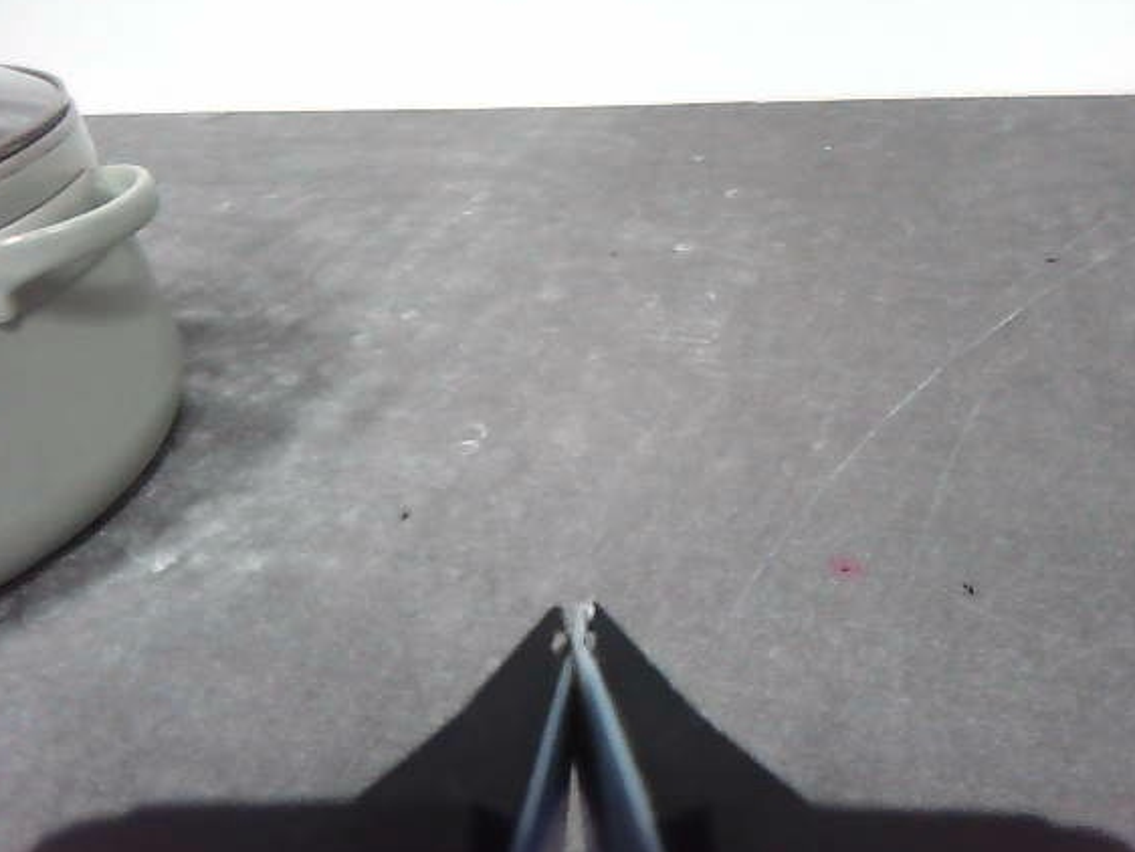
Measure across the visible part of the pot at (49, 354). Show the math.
Actual span ≈ 18.3 cm
Edge pixels: (47, 77), (47, 552)
Span in pixels = 552 − 77 = 475 px
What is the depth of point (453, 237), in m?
0.553
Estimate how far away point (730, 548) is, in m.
0.309
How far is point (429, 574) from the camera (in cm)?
31.3
